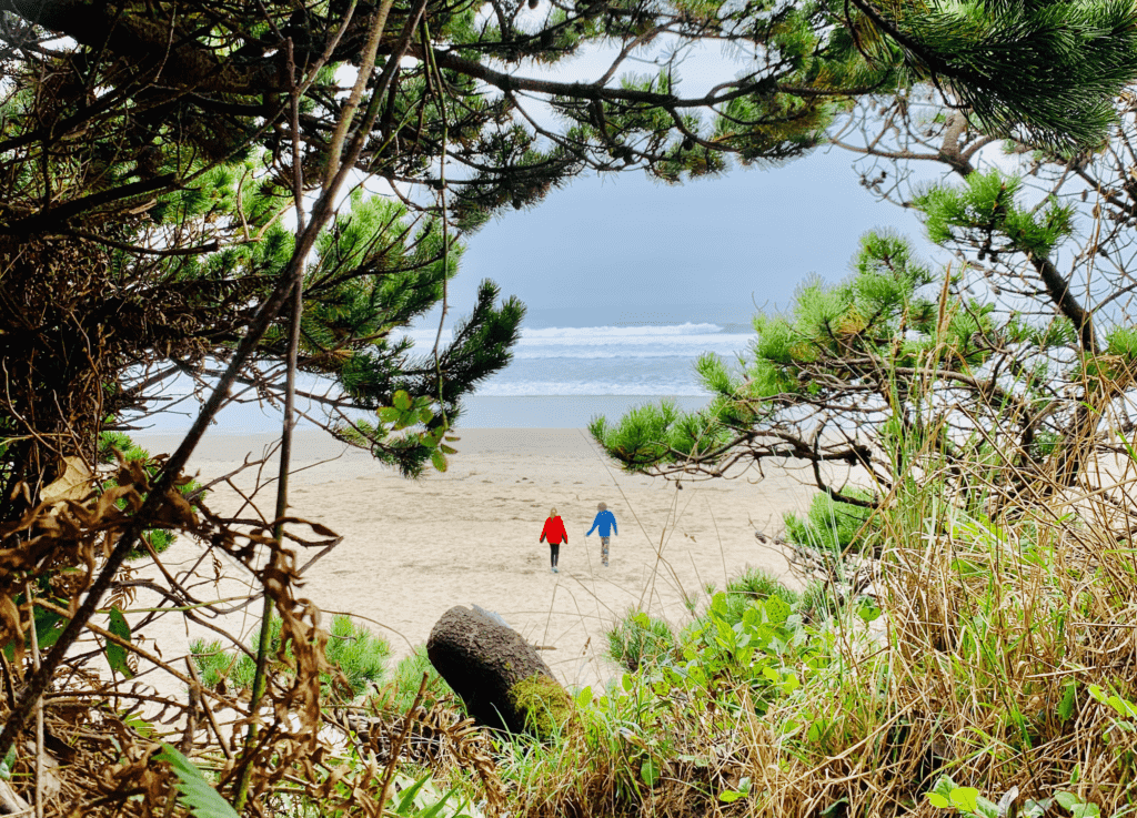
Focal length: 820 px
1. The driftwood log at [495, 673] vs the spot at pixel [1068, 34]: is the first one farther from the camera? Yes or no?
Yes
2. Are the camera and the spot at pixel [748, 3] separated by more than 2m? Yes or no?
Yes
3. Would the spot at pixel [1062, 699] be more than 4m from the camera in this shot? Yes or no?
No
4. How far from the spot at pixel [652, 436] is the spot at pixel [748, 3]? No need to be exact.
2.4m
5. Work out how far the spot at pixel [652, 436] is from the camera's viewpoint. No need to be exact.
4.9m
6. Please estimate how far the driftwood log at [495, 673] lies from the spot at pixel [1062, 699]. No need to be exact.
3.2m
